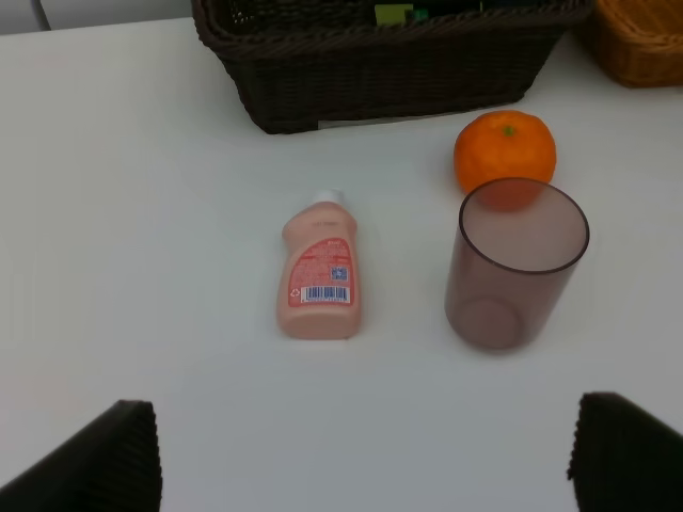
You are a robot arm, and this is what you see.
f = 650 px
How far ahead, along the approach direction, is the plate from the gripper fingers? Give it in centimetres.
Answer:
not in the image
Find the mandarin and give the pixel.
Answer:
(x=504, y=148)
